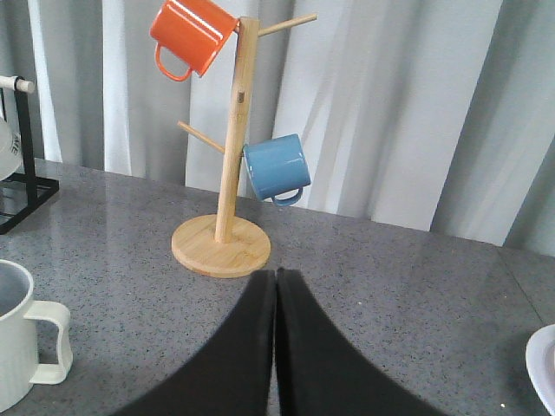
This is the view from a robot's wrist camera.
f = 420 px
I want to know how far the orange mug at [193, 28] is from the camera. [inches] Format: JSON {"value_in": 16.9}
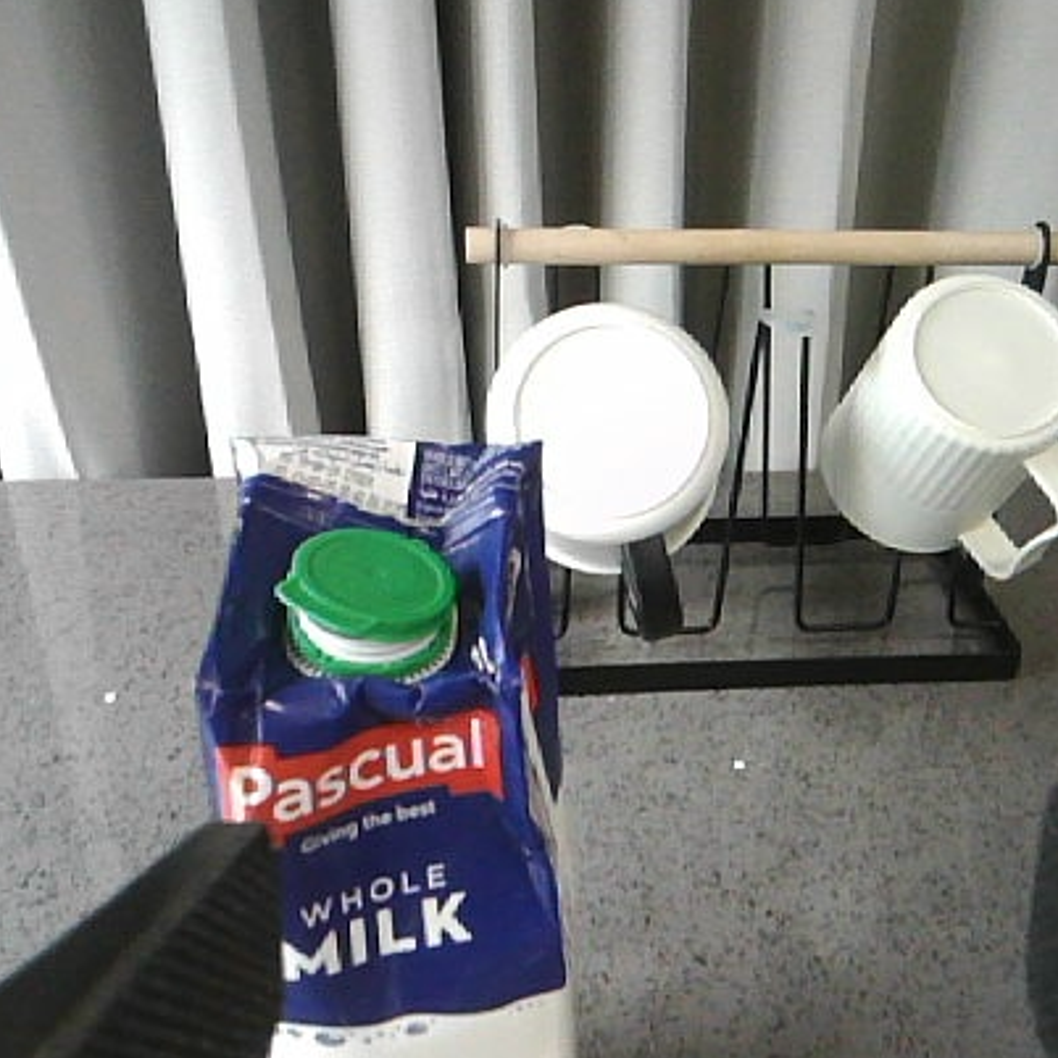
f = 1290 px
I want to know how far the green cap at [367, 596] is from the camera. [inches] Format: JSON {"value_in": 9.3}
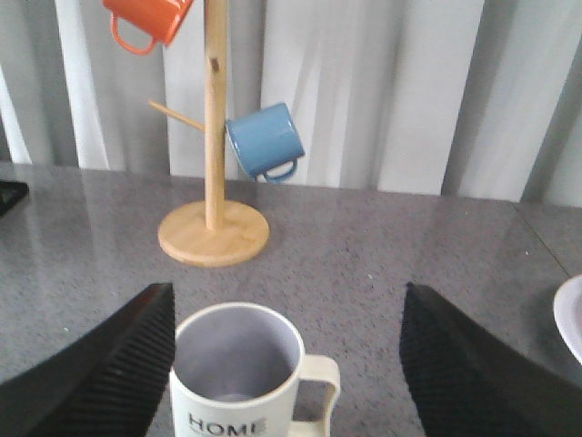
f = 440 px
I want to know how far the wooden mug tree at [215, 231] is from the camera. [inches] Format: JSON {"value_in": 20.9}
